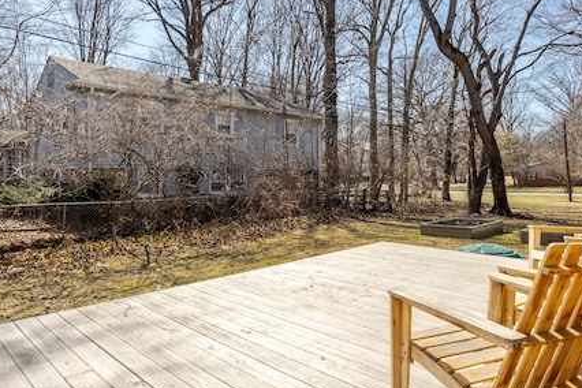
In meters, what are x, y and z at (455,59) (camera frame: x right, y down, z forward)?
(4.65, -3.82, 11.50)

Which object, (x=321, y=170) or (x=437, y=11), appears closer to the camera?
(x=321, y=170)

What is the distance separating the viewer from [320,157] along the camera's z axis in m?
14.3

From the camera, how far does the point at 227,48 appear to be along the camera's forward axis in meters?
18.0

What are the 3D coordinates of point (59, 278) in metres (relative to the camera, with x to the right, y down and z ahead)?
(-3.26, 1.17, 5.72)

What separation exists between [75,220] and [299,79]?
556 inches

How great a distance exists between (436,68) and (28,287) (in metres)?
18.0

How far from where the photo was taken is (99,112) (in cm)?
809

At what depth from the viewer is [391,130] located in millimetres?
14971

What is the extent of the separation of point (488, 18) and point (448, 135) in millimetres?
4617

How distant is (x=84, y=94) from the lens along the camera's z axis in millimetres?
10193

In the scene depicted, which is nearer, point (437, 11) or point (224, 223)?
point (224, 223)

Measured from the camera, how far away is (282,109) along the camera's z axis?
15.7 meters

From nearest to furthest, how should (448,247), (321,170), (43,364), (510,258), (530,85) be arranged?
1. (43,364)
2. (510,258)
3. (448,247)
4. (321,170)
5. (530,85)

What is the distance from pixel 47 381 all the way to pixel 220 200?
778cm

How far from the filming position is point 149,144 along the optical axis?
828 centimetres

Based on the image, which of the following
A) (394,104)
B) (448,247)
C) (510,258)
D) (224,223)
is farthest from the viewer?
(394,104)

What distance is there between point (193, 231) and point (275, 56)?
43.2 feet

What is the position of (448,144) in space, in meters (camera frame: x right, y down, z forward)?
(6.33, -2.02, 16.45)

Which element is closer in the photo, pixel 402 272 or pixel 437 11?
pixel 402 272

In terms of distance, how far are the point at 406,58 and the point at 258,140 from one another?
9030 mm

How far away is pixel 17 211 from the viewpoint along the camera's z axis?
7.17 meters

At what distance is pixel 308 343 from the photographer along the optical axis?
2821mm
